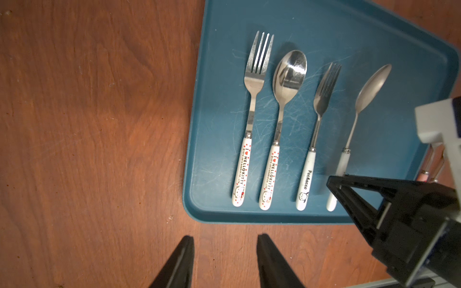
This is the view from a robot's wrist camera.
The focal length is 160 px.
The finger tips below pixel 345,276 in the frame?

No.

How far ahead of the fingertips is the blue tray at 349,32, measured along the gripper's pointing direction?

16.6 centimetres.

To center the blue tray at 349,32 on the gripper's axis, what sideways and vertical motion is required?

Right by 14.5 centimetres, up by 11.4 centimetres.

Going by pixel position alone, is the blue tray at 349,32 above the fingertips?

Yes.

